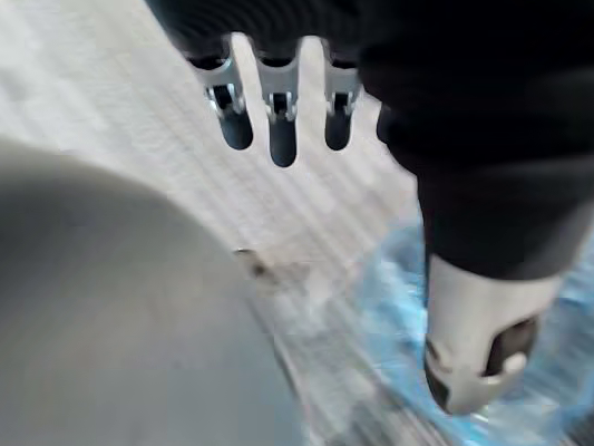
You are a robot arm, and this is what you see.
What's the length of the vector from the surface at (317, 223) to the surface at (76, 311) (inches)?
about 18 inches
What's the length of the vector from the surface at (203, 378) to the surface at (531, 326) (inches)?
about 5 inches
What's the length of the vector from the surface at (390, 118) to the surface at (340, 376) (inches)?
about 21 inches
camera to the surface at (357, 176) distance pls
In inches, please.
about 24 inches
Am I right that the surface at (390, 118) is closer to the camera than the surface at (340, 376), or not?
yes
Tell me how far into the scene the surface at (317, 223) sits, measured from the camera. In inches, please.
about 23 inches
